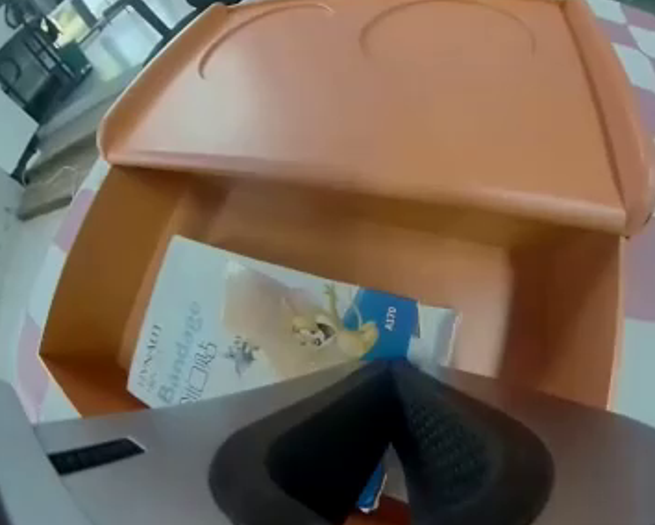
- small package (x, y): column 284, row 322
